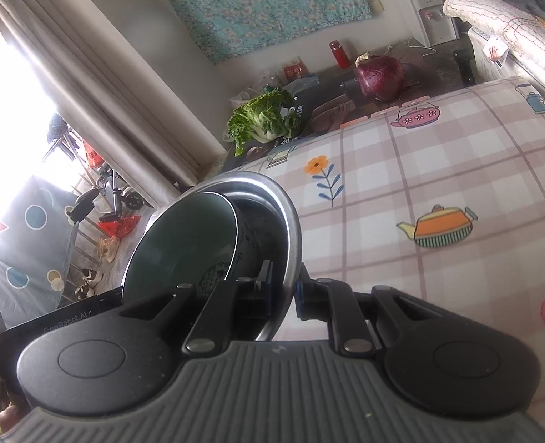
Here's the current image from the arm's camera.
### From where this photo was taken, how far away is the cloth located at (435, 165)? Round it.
0.25m

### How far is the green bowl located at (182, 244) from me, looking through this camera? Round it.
0.20m

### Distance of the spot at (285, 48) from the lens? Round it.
1.63m

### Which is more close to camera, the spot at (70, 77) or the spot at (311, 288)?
the spot at (311, 288)

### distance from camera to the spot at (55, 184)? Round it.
1.81m

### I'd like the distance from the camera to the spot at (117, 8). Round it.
1.03m

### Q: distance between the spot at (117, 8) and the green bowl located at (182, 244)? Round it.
1.82m

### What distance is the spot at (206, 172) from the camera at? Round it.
1.75m

